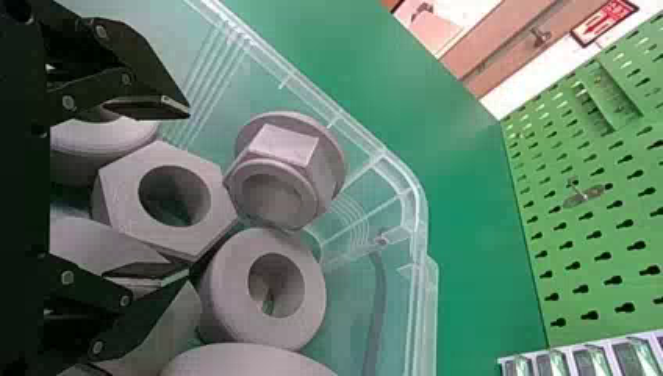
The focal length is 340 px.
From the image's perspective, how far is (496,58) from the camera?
168.6cm

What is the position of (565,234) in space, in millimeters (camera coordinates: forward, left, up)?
(670, -465, -86)

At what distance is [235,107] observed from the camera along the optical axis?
27.9 cm

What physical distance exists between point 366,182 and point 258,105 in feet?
0.36

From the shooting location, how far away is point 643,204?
58.5 centimetres

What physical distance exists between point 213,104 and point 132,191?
0.326 ft

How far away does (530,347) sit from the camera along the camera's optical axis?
537 mm

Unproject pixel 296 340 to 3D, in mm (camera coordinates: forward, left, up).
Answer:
(244, 27, -108)

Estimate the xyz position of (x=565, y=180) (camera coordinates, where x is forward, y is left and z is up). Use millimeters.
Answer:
(749, -519, 23)

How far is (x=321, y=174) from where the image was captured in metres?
0.26

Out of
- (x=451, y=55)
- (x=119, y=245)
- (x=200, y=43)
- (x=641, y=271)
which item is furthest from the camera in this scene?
(x=451, y=55)

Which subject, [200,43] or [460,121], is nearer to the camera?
[200,43]

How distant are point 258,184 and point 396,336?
14.6cm

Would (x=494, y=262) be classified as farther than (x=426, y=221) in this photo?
Yes

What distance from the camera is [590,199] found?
672mm

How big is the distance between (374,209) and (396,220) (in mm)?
32

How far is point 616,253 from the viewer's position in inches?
22.50

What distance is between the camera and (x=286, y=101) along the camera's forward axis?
0.26 metres

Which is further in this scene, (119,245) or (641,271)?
(641,271)

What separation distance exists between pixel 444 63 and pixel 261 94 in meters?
2.26

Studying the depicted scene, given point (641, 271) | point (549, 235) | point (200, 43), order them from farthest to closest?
point (549, 235)
point (641, 271)
point (200, 43)

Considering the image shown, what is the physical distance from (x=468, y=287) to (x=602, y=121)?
1.861 feet

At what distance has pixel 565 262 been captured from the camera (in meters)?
0.64
